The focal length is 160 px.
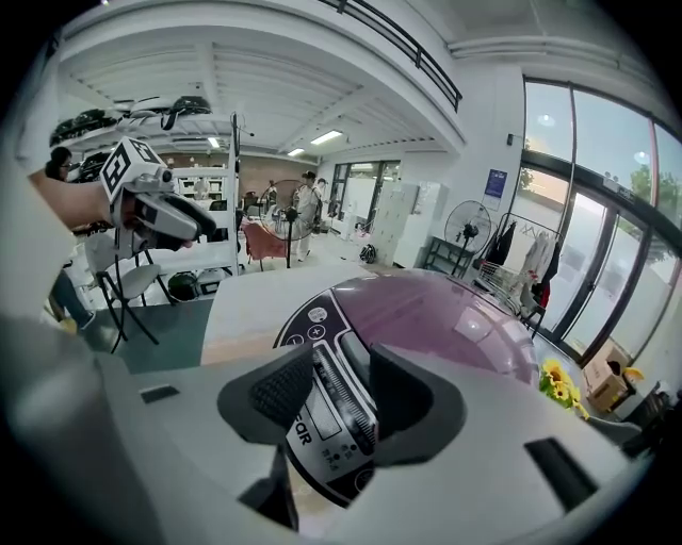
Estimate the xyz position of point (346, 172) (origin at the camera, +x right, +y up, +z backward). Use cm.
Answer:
(16.7, 329.5, -510.6)

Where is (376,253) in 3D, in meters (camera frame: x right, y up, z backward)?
(0.800, 0.328, -3.659)

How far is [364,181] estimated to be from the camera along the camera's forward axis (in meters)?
4.62

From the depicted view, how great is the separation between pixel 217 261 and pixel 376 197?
4.28 metres

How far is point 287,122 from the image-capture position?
2872 millimetres

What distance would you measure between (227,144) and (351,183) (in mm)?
4495

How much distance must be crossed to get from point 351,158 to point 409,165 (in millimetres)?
2428

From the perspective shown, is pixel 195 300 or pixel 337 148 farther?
pixel 337 148

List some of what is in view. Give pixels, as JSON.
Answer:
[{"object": "panel", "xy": [309, 318]}]

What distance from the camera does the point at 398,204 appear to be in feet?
10.02

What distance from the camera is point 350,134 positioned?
10.769 feet

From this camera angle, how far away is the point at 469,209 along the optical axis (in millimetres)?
2256

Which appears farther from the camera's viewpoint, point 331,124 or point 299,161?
point 299,161

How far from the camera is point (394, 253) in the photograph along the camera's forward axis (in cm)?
321.2

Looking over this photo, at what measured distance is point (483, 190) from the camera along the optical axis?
201.3 centimetres

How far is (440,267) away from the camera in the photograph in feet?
9.21

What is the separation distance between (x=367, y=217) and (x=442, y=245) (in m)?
2.58

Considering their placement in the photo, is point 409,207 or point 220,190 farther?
point 220,190
